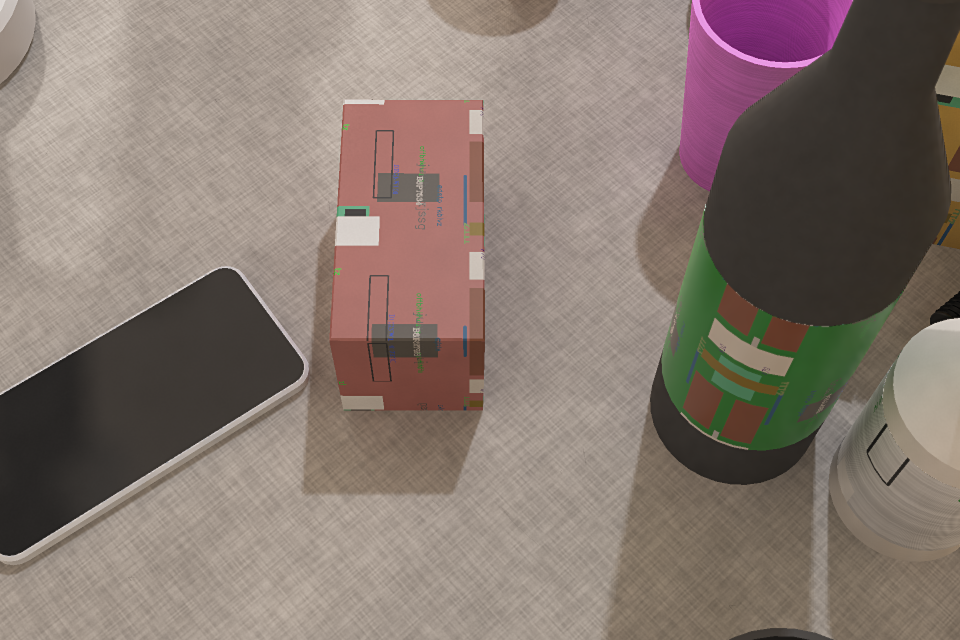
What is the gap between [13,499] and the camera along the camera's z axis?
555 millimetres

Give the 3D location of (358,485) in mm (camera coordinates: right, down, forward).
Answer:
(-54, 73, 568)

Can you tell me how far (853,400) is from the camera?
590 mm

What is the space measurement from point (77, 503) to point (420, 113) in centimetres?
22.8

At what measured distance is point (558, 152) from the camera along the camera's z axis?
655 mm

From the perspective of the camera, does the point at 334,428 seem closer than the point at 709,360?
No

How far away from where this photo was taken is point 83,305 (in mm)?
610

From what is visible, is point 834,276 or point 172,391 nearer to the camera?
point 834,276

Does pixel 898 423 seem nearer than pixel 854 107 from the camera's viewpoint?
No

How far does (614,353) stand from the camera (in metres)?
0.600

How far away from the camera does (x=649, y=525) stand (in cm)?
56.0

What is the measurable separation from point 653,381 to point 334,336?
6.08 inches

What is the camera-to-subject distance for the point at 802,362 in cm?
46.2

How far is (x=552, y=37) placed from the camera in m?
0.691

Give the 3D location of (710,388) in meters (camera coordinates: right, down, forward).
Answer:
(0.091, 0.027, 0.505)

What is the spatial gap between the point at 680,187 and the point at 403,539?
9.01 inches

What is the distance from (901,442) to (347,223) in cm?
24.3
